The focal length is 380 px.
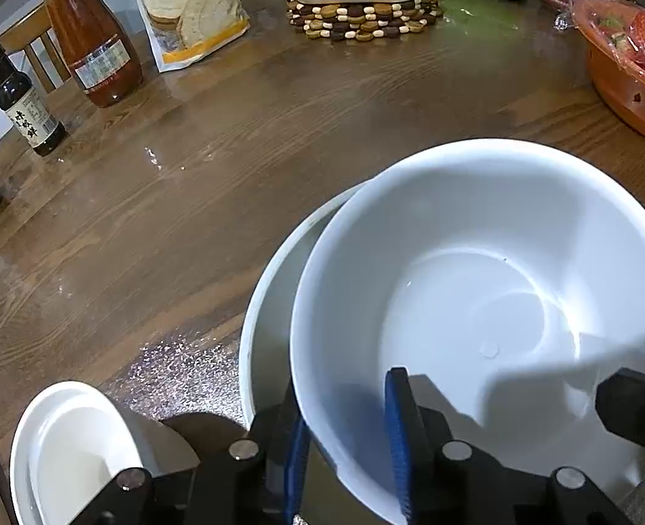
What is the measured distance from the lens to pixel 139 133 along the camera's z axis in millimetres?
297

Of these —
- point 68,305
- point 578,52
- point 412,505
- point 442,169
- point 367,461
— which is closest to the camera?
point 412,505

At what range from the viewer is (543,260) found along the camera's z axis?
12.2cm

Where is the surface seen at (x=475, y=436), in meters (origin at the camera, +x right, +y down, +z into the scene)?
(0.053, 0.061, 0.114)

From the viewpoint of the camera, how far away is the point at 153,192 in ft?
0.82

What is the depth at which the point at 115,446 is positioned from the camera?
0.15 metres

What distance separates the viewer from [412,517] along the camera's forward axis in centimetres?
6.1

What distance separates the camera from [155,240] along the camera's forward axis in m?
0.23

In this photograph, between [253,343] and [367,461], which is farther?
[253,343]

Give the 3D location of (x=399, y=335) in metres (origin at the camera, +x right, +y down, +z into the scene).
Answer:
(0.028, 0.027, 0.133)

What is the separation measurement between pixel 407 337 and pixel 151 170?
23.3 centimetres

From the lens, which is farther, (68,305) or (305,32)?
(305,32)

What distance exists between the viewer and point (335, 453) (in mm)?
85

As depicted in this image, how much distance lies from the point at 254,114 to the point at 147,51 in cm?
28.3

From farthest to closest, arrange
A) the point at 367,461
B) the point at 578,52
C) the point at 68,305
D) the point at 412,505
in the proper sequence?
1. the point at 578,52
2. the point at 68,305
3. the point at 367,461
4. the point at 412,505

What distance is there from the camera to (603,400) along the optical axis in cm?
7.3

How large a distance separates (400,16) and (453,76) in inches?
4.03

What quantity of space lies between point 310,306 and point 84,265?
21.1 cm

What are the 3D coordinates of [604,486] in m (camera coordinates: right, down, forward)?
(0.080, 0.063, 0.070)

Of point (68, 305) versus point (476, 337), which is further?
point (68, 305)

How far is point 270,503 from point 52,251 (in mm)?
285

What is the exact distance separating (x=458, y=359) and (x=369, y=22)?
31.6cm

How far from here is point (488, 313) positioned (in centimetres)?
12.9
